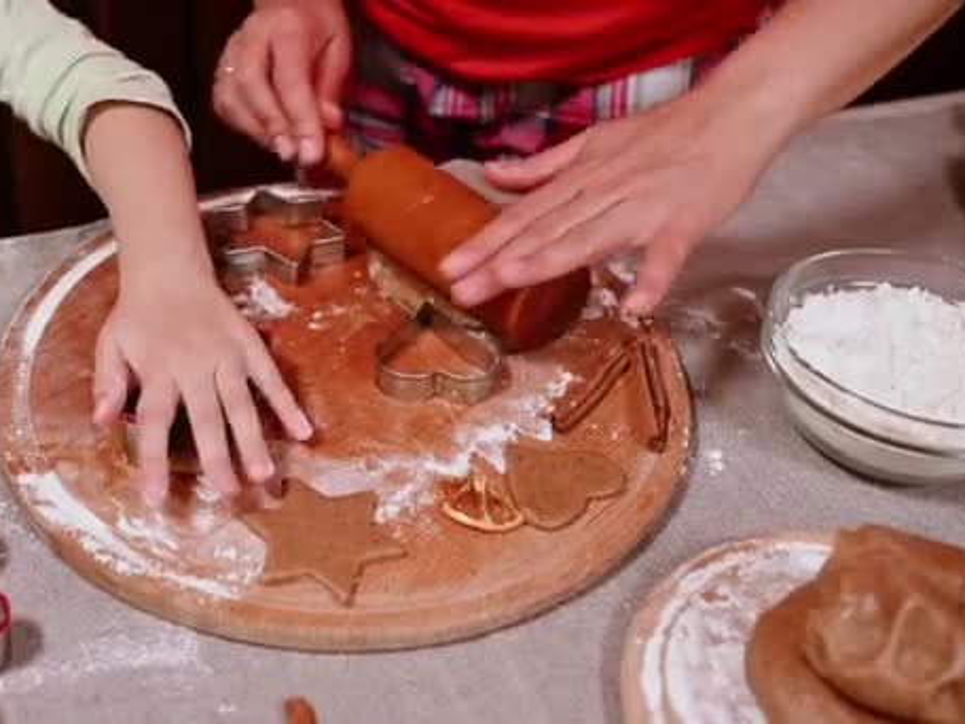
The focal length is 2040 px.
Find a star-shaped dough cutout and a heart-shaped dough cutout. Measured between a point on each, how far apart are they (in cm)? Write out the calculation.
Star-shaped dough cutout: pixel (322, 538), depth ≈ 95.2 cm
Heart-shaped dough cutout: pixel (559, 483), depth ≈ 98.8 cm
Offset in the image plane ≈ 11.7 cm
Depth offset = 98.8 - 95.2 = 3.6 cm
Straight-line distance = √(offset in the image plane² + depth offset²) = √(11.7² + 3.6²) = 12.2 cm
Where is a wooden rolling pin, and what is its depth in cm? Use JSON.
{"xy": [437, 229], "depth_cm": 106.8}
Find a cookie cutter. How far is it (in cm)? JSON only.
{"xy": [261, 248], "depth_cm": 112.5}
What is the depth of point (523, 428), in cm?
102.7
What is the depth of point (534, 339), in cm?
106.5
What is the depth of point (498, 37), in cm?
121.7
